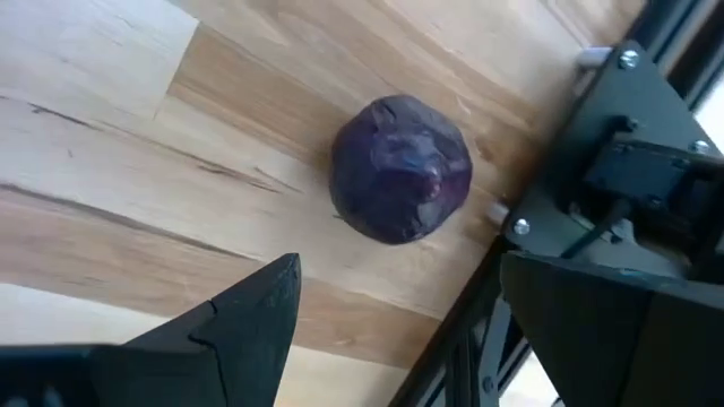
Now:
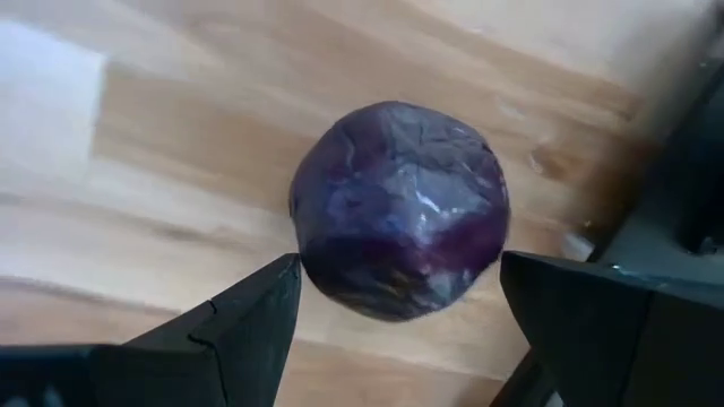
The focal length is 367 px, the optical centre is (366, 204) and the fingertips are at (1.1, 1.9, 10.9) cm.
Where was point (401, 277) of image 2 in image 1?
[411, 201]
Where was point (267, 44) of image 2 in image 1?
[320, 34]
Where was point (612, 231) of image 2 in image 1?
[519, 199]
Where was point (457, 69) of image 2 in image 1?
[436, 74]
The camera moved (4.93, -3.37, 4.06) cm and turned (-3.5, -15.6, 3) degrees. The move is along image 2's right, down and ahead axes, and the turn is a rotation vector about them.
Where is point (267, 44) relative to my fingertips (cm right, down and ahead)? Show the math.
Match in image 1: (320, 34)
Lens distortion: small
Corrected for the turn = (320, 34) rotated by (3.5, 15.6, -3) degrees = (411, 6)
Disparity in x = 411 - 267 = 144 px
Pixels from centre = 411 - 366 = 45 px
Depth = (focal length * move right - pixels from centre * move ahead) / disparity = (367 * 4.93 - 45 * 4.06) / 144 = (1809.31 - 182.7) / 144 = 1626.61 / 144 = 11.3 cm
Right of the camera = (x - centre x) * depth / focal length = (267 - 366) * 11.3 / 367 = -3.0 cm
Down from the camera = (y - centre y) * depth / focal length = (44 - 204) * 11.3 / 367 = -4.9 cm
Offset = (right, down, depth) - fingertips = (-3.0, -4.9, 11.3) - (1.1, 1.9, 10.9) = (-4.1, -6.8, 0.4) cm
Is that point where the fingertips would close? no
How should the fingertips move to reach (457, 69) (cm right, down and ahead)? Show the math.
Match in image 1: (436, 74)
Lens distortion: small
Corrected for the turn = (436, 74) rotated by (3.5, 15.6, -3) degrees = (543, 27)
Disparity in x = 543 - 457 = 86 px
Pixels from centre = 543 - 366 = 177 px
Depth = (focal length * move right - pixels from centre * move ahead) / disparity = (367 * 4.93 - 177 * 4.06) / 86 = (1809.31 - 718.62) / 86 = 1090.69 / 86 = 12.7 cm
Right of the camera = (x - centre x) * depth / focal length = (457 - 366) * 12.7 / 367 = 3.1 cm
Down from the camera = (y - centre y) * depth / focal length = (69 - 204) * 12.7 / 367 = -4.7 cm
Offset = (right, down, depth) - fingertips = (3.1, -4.7, 12.7) - (1.1, 1.9, 10.9) = (2.0, -6.6, 1.8) cm
Is that point where the fingertips would close? no
